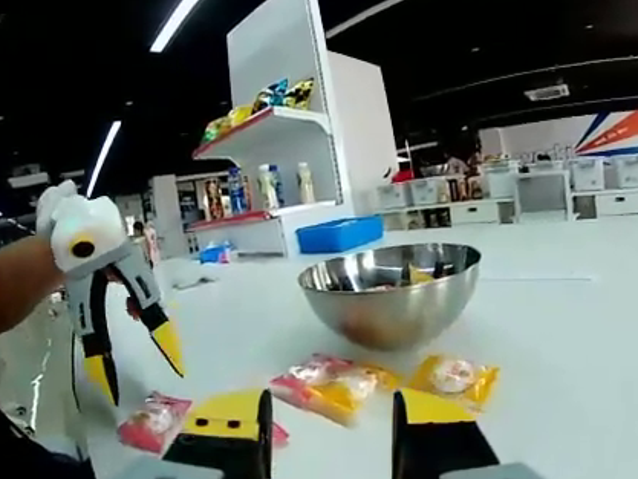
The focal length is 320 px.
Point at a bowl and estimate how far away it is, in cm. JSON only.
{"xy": [389, 297], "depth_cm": 25.7}
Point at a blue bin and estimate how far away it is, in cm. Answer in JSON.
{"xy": [332, 236], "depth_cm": 102.1}
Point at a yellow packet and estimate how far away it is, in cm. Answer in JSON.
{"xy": [450, 377], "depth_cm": 22.8}
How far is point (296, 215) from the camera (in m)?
1.140
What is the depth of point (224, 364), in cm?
34.8
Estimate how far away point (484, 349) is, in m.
0.285
